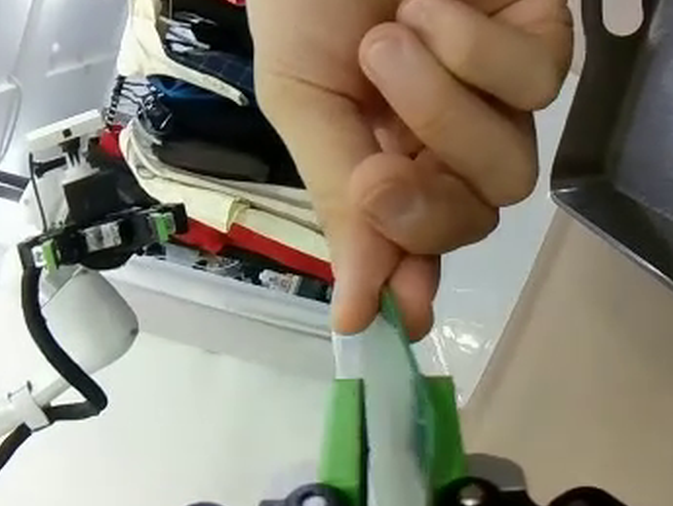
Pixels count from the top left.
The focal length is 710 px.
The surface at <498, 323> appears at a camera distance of 55 cm.
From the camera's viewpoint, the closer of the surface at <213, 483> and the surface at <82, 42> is the surface at <213, 483>.
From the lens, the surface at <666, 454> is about 32 cm away.
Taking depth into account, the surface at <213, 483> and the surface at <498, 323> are 152 cm apart.
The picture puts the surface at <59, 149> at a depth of 64 cm.
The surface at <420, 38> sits 17 cm from the camera.
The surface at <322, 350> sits 195 cm from the camera.
